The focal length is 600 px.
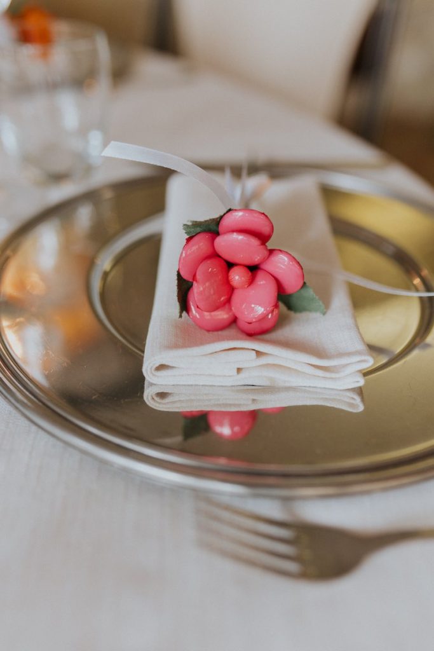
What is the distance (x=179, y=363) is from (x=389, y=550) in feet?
0.57

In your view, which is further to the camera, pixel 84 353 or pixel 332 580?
pixel 84 353

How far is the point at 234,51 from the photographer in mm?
1293

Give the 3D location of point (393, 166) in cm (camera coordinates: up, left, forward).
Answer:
(21, -23, 79)

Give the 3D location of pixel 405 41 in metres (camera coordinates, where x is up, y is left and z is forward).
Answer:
(1.14, -0.76, 2.40)

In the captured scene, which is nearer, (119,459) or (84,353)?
(119,459)

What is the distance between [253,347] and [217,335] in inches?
1.4

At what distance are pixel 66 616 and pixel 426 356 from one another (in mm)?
306

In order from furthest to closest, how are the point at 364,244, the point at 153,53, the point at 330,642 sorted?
the point at 153,53, the point at 364,244, the point at 330,642

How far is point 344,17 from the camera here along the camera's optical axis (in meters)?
1.19

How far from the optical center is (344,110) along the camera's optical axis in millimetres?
1921

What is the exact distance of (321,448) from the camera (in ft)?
1.23

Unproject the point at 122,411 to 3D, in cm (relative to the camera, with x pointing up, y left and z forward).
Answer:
(-6, 6, 40)

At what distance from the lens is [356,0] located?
116 cm

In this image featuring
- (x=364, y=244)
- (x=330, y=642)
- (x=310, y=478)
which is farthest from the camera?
(x=364, y=244)

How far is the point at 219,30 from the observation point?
128 centimetres

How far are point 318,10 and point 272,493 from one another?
1.14m

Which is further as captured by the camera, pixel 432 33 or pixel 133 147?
pixel 432 33

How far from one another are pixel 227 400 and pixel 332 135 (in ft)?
1.92

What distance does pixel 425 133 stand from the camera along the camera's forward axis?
248 cm

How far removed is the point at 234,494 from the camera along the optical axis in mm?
349

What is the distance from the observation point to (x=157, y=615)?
1.00 feet

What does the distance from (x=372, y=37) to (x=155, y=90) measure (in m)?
0.97
